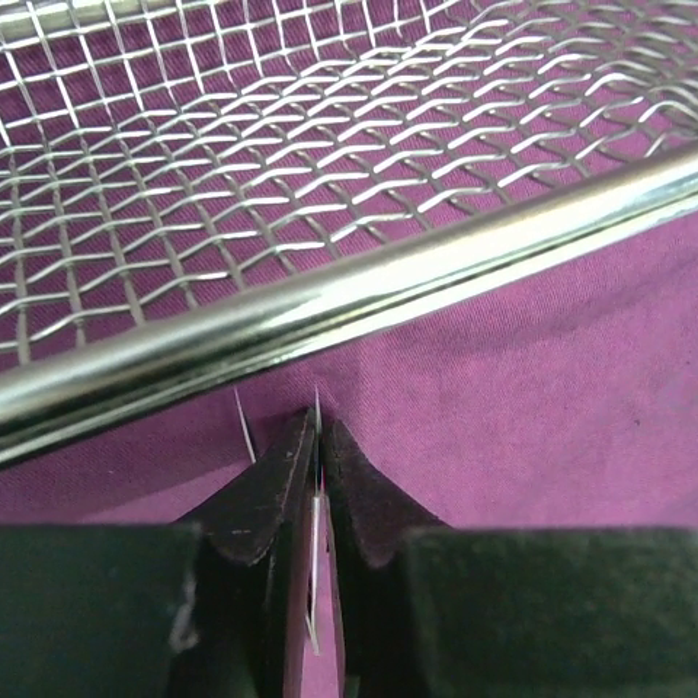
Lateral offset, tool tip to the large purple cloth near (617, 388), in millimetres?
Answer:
102 mm to the right, more or less.
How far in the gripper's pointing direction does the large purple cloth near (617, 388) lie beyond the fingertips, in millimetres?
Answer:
35 mm in the pointing direction.
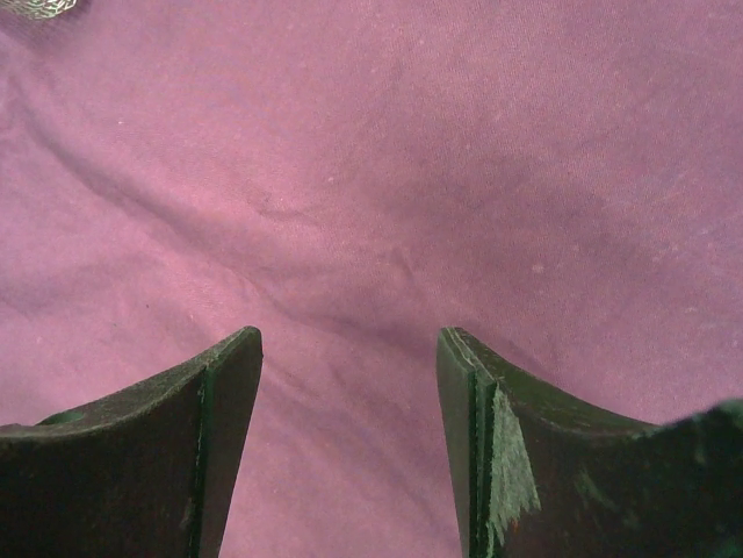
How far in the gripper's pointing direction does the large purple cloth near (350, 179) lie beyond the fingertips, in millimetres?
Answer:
83 mm in the pointing direction.
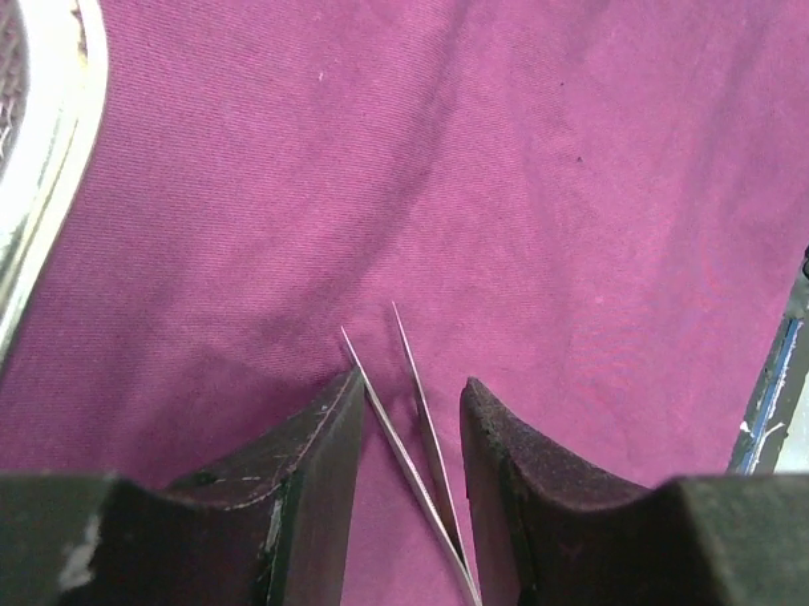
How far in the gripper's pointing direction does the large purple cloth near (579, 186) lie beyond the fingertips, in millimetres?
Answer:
86 mm in the pointing direction.
